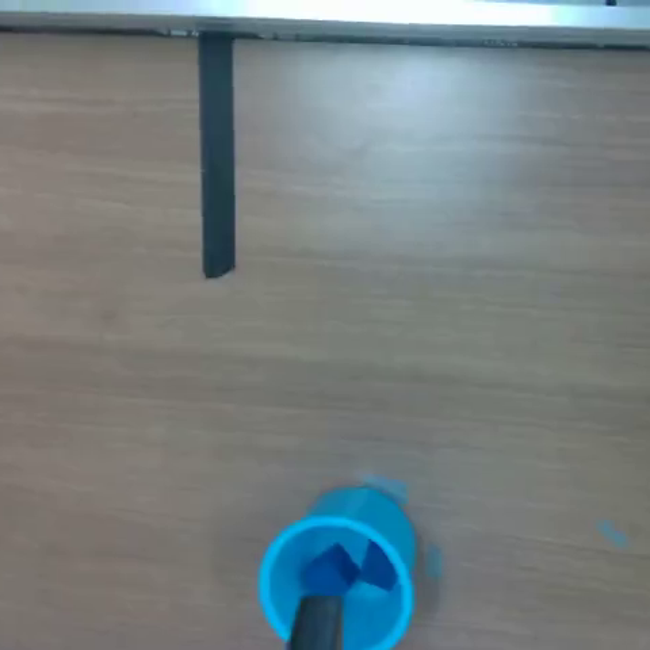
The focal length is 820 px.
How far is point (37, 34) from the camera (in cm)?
56.1
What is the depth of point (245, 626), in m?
0.62
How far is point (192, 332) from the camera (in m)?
0.58
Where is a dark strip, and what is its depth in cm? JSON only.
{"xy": [215, 155], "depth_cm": 55.7}
